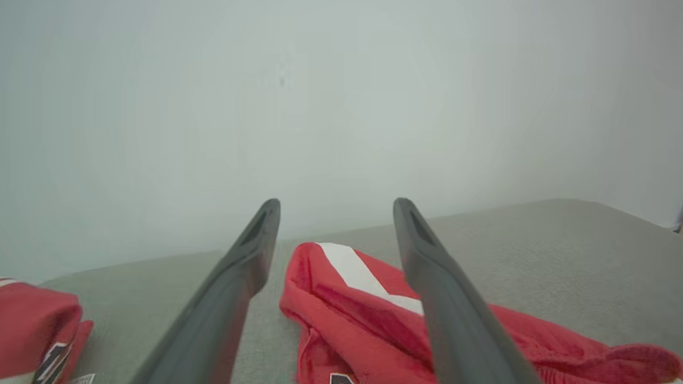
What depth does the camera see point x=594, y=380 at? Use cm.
21.1 cm
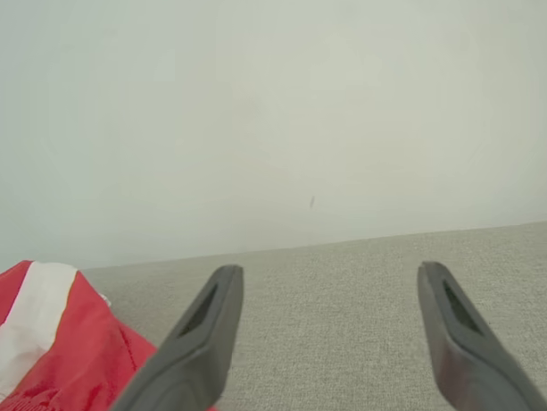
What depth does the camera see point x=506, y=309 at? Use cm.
28.3 cm
